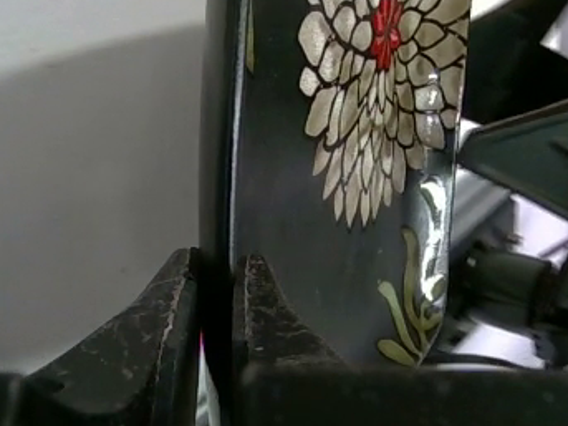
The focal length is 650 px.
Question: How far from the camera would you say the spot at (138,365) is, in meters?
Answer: Maybe 0.082 meters.

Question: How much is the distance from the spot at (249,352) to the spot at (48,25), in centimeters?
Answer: Best guess: 16.5 centimeters.

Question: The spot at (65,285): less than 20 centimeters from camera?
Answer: Nope.

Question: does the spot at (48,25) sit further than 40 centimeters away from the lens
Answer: Nope.

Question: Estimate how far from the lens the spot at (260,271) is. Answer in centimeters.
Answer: Maybe 12.7 centimeters.

